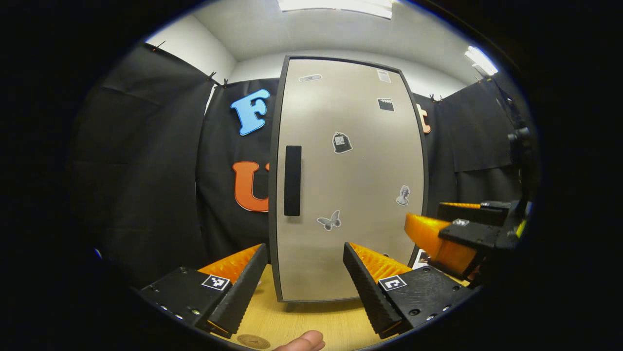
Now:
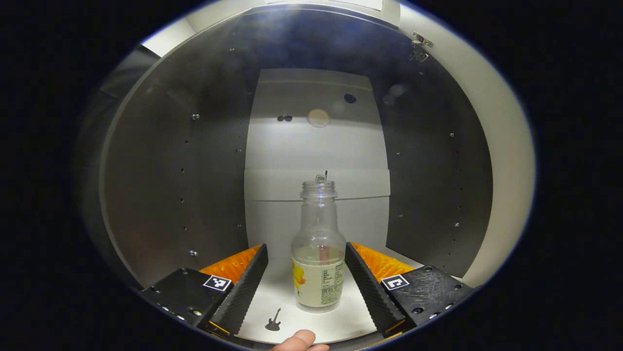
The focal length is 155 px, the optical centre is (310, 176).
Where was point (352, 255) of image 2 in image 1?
on the gripper
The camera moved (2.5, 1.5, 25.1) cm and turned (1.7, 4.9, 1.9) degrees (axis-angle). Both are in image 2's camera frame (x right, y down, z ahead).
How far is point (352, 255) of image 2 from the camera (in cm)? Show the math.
Match in image 1: it moves with the camera, so can't triangulate
Depth by eye ≈ 13.0 cm
